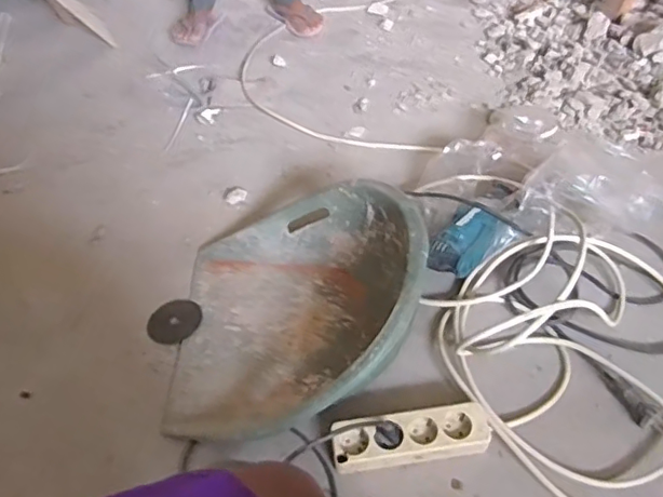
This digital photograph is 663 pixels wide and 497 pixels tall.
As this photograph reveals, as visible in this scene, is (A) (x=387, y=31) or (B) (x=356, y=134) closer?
(B) (x=356, y=134)

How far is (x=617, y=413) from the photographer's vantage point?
2.649 ft

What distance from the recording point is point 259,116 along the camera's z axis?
4.612 ft

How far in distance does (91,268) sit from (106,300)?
93 millimetres

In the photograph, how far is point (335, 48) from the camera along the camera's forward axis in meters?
1.652

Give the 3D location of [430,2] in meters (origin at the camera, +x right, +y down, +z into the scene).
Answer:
(0.294, -0.732, 1.791)

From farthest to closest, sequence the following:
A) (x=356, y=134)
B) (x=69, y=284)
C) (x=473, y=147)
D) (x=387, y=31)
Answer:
(x=387, y=31) > (x=356, y=134) > (x=473, y=147) > (x=69, y=284)

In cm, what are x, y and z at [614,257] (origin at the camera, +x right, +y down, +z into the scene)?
(46.7, 1.5, 98.9)

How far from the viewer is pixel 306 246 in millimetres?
1062

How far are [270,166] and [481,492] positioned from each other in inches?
30.00

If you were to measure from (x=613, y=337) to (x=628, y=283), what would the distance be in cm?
12.0

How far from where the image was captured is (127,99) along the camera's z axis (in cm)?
153.8

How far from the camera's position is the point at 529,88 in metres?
1.414

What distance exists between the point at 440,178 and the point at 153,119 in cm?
73.5

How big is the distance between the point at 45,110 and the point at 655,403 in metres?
1.450

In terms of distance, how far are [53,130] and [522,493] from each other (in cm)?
127.9

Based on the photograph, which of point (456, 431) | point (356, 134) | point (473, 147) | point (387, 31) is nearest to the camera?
point (456, 431)

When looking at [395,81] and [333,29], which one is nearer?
[395,81]

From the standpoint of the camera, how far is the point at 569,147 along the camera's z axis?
1005 millimetres

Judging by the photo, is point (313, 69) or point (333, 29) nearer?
point (313, 69)

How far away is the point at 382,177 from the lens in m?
1.200

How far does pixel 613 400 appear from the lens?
820 millimetres

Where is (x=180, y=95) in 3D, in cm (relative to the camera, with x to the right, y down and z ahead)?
(-36.0, -36.6, 143.8)
